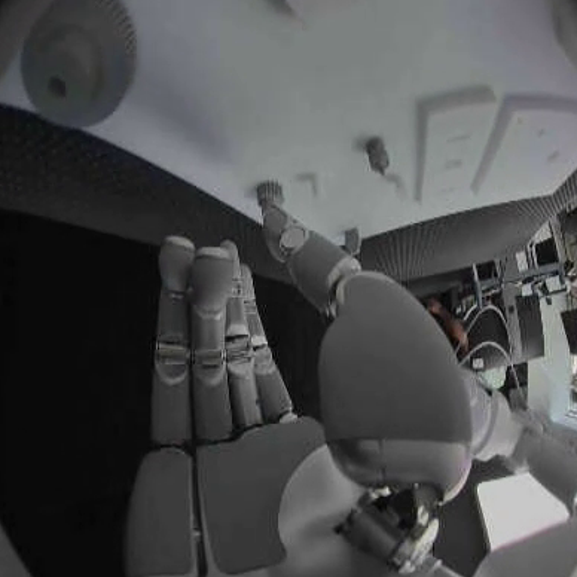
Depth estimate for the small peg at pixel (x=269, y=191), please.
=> Roughly 15.1 cm.
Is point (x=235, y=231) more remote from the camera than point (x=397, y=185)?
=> Yes.
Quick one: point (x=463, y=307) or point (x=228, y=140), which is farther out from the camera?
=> Point (x=463, y=307) lies farther out.
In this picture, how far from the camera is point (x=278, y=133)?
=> Roughly 11.1 cm.
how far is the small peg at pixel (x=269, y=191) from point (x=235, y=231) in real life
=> I get 8.8 cm.
